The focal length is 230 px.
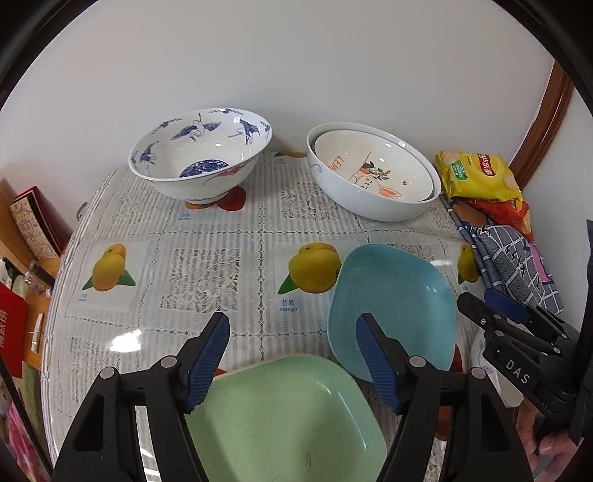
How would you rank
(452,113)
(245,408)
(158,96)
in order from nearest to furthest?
(245,408)
(158,96)
(452,113)

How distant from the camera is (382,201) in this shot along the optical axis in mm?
222

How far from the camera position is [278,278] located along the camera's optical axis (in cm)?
22.6

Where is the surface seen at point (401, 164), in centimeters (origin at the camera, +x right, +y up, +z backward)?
(17.6, 15.2, -31.7)

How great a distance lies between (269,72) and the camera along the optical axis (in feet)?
0.82

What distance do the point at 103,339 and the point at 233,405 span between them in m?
0.15

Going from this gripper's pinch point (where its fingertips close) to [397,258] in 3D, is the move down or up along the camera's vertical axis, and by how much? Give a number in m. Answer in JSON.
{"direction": "up", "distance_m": 0.034}

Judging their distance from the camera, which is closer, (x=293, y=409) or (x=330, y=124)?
(x=293, y=409)

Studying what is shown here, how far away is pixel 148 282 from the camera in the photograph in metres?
0.21

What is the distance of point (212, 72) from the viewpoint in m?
0.23

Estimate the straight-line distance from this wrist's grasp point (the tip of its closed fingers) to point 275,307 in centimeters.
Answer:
8.3

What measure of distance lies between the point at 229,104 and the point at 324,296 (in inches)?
12.18

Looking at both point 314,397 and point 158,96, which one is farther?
point 158,96

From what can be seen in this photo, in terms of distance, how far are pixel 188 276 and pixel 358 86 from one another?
0.36 meters

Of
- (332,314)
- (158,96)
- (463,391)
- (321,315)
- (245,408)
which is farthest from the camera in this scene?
(158,96)

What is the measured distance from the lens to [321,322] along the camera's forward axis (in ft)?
0.69

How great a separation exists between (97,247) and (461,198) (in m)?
0.60

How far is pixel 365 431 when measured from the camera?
0.433 feet

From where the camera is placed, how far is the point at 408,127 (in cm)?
33.6

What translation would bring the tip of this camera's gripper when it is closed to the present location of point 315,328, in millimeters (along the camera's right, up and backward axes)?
(22, -31, -75)

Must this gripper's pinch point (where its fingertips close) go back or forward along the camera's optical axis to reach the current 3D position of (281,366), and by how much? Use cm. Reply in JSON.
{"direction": "forward", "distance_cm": 2.9}

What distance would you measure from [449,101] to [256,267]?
455 millimetres

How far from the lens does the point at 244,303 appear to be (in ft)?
0.69

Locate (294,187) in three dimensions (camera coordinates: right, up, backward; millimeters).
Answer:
(2, 98, -309)

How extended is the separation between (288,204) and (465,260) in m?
0.27

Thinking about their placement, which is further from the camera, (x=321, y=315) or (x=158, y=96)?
(x=158, y=96)

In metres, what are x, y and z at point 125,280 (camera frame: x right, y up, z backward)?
(-0.187, -0.025, -0.204)
